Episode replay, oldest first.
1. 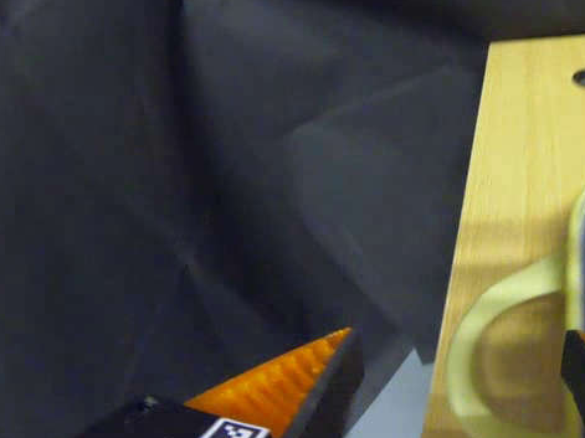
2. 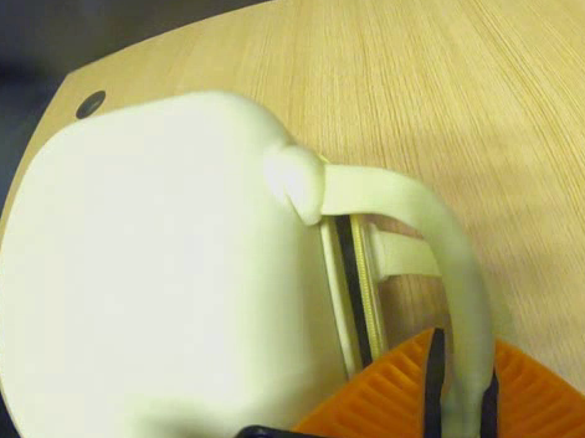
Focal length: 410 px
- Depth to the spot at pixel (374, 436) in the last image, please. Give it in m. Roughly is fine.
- Its depth is about 0.08 meters.
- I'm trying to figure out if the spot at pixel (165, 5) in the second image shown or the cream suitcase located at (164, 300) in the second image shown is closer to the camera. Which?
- It looks like the cream suitcase located at (164, 300) in the second image shown is nearer.
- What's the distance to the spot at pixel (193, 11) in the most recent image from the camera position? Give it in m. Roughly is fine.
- About 0.49 meters from the camera.
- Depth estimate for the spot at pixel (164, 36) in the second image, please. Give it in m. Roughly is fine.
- It's 0.52 meters away.
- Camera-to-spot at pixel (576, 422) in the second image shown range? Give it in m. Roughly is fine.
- Roughly 0.07 meters.
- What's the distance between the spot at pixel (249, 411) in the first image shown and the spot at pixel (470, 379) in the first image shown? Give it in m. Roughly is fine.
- Straight line: 0.12 meters.
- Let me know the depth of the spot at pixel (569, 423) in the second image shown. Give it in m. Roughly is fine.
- 0.07 meters or so.
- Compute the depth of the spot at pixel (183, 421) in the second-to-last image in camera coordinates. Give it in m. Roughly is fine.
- Estimated at 0.09 meters.
